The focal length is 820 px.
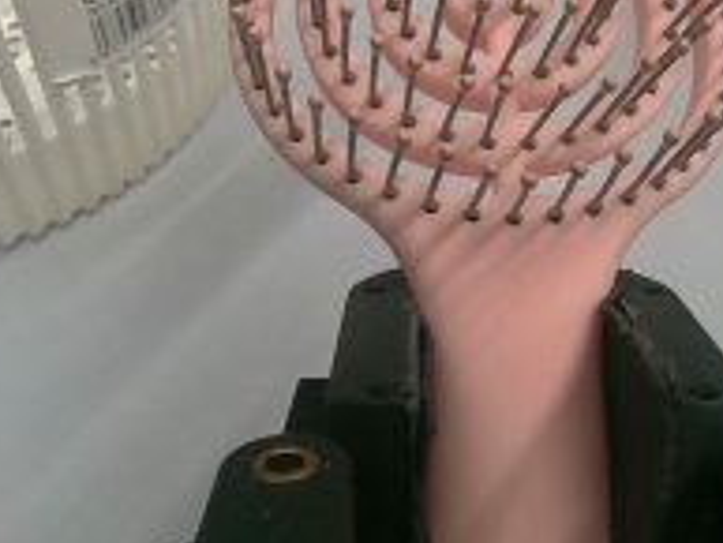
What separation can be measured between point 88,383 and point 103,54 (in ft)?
0.254

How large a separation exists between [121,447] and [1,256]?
7.0cm

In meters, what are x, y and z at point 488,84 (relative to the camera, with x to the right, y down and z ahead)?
(0.015, -0.021, 0.091)

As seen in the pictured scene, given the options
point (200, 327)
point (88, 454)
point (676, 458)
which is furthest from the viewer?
point (200, 327)

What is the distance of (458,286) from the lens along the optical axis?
3.59 inches

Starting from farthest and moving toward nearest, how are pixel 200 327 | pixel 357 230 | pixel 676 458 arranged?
1. pixel 357 230
2. pixel 200 327
3. pixel 676 458

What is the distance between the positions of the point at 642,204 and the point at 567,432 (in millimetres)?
28

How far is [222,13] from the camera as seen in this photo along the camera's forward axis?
239 mm

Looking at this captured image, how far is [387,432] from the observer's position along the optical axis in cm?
7.6

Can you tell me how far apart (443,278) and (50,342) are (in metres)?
0.143

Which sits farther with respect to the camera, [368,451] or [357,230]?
[357,230]

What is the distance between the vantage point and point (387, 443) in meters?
0.076

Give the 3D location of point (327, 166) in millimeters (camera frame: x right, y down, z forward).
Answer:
(-4, -12, 94)

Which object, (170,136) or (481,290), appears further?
(170,136)

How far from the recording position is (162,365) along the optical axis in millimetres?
201

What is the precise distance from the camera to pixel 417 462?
0.080 meters

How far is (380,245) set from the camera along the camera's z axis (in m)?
0.226

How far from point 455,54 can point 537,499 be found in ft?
0.169

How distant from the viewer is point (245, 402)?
7.64 inches

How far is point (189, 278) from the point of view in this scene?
219mm

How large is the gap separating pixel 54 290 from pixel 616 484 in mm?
170

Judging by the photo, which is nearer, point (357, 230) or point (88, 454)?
point (88, 454)

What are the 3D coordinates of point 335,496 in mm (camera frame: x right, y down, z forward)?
(-2, 18, 67)
